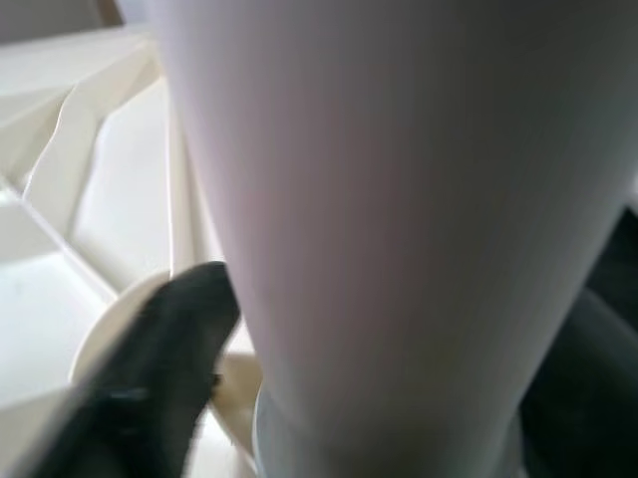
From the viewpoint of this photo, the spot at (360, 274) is 5.1cm away.
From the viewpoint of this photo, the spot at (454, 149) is 4.2cm away.
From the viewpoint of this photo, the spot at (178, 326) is 6.6cm away.
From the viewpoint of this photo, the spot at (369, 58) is 3.9cm away.
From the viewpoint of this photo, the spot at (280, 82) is 4.2cm away.
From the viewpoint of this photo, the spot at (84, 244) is 21.3cm away.
